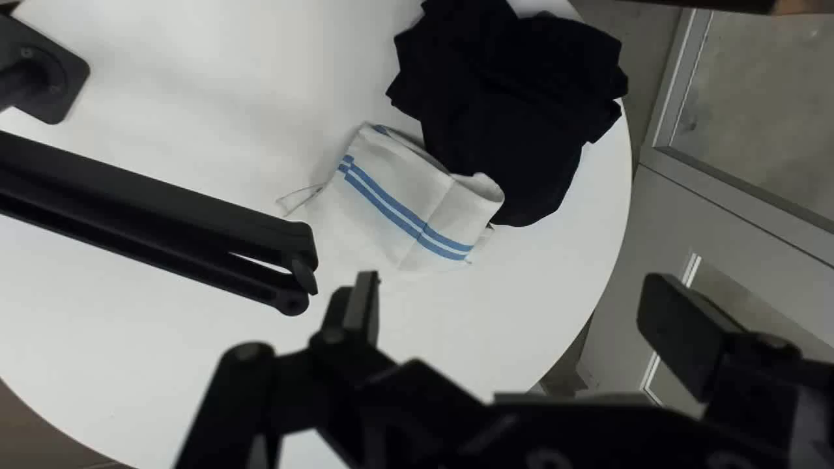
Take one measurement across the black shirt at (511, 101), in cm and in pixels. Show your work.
Real size ≈ 25.1 cm
Endpoints: (405, 30), (582, 149)
Apparent size = √((582 - 405)² + (149 - 30)²) = 213 px
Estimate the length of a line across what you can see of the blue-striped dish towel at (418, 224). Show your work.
Real size ≈ 18.5 cm
Endpoints: (329, 181), (473, 251)
Apparent size = √((473 - 329)² + (251 - 181)²) = 160 px
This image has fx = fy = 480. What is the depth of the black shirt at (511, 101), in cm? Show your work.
Depth = focal length · real size / apparent size = 480 · 25.1 / 213 = 56.6 cm
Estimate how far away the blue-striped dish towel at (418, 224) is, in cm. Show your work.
Depth = focal length · real size / apparent size = 480 · 18.5 / 160 = 55.5 cm
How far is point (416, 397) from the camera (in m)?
0.09
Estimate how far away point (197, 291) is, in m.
0.62
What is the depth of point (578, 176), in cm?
66.7
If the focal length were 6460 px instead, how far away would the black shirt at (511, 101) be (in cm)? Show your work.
Depth = focal length · real size / apparent size = 6460 · 25.1 / 213 = 761.2 cm
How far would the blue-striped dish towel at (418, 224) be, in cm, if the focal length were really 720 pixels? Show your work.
Depth = focal length · real size / apparent size = 720 · 18.5 / 160 = 83.2 cm
